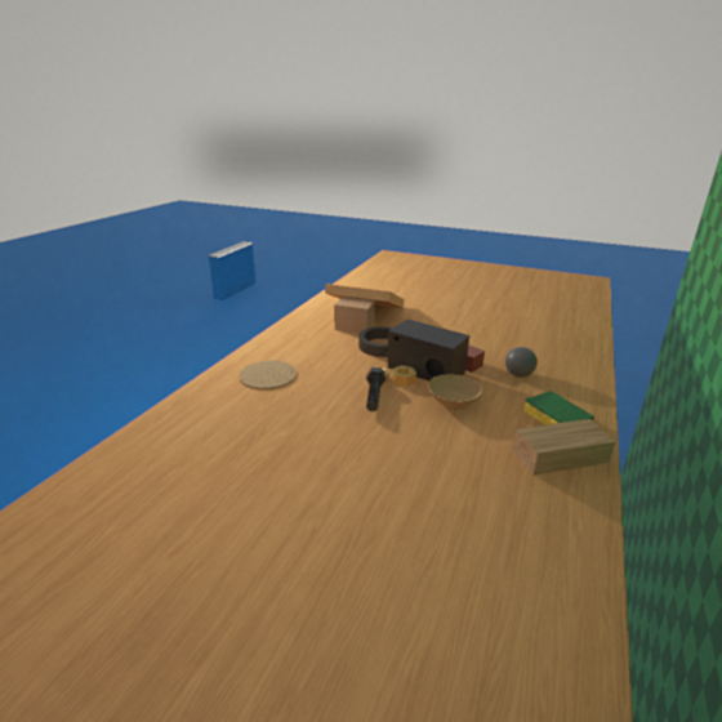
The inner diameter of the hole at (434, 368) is 3.7 cm.
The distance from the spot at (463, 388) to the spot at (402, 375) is 10.7 cm.
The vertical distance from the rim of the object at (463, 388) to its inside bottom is 2.3 cm.
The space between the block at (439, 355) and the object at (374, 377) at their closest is 5.0 cm.
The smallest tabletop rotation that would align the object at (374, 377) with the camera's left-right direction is 85°.
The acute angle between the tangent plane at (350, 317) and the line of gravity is 0°.
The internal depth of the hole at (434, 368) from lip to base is 2.0 cm.
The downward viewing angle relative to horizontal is 27°.
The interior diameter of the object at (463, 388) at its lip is 8.6 cm.
